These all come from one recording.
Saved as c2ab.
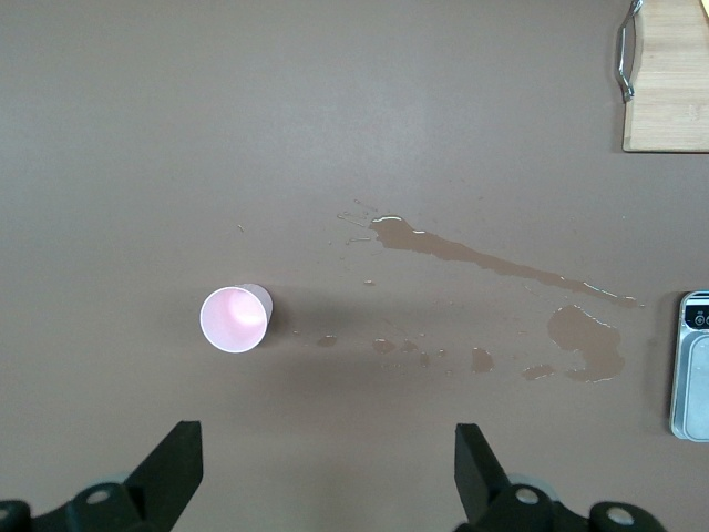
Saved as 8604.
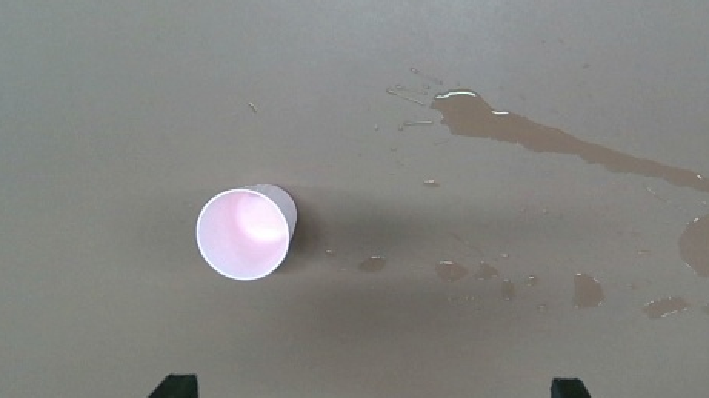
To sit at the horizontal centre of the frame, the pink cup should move right.
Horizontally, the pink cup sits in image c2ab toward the left.
